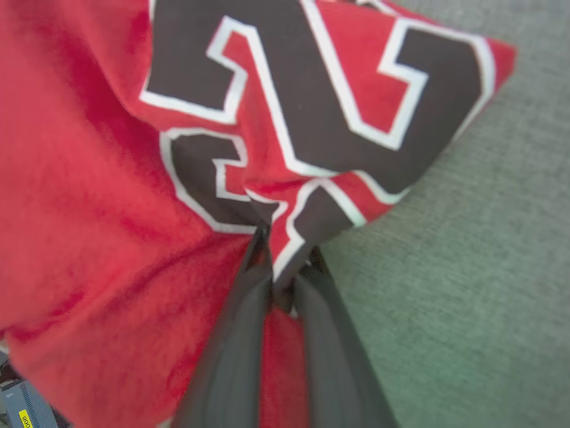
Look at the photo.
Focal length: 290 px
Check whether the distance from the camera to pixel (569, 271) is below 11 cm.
yes
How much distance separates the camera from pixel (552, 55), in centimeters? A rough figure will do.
6
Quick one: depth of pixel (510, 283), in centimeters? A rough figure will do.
7
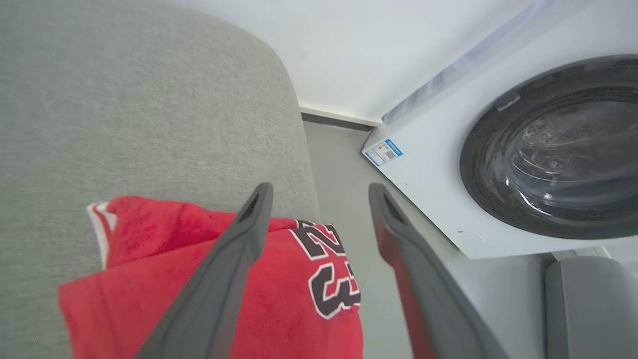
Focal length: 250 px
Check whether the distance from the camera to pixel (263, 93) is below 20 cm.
no
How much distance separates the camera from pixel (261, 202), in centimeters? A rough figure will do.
9
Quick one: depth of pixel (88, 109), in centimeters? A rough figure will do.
17
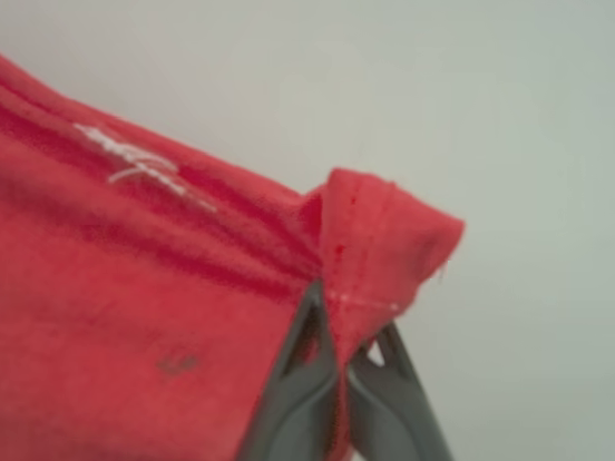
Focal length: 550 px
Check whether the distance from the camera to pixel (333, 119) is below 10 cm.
no
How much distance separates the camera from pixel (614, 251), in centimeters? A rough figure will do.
26
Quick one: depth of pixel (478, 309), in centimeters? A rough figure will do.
27
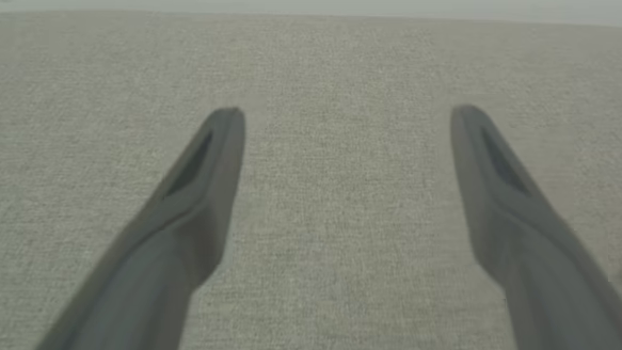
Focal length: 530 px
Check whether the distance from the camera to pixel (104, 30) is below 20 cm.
no
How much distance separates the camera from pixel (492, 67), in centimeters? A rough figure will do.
37
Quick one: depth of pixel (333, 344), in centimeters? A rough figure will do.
21
